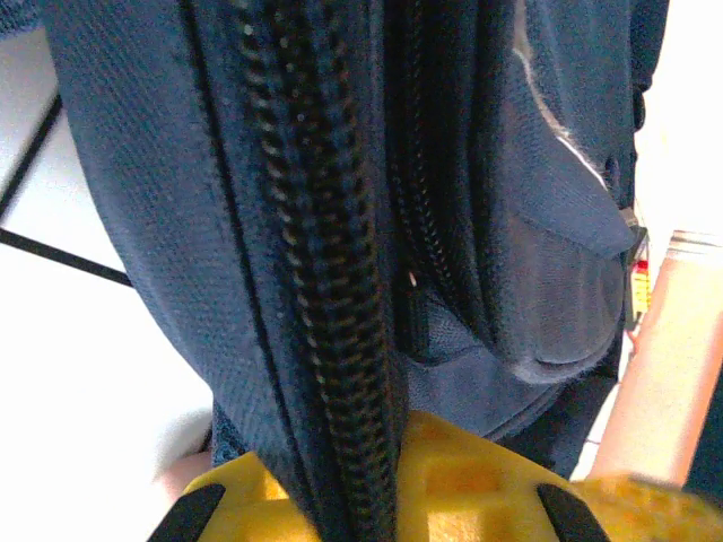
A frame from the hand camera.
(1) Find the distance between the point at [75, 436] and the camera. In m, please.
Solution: 0.15 m
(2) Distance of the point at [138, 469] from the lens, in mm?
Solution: 171 mm
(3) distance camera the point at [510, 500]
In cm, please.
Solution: 6 cm
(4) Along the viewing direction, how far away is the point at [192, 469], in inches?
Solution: 7 in
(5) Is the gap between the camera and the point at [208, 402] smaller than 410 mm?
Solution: yes
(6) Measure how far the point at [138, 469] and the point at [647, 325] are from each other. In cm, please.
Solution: 83 cm
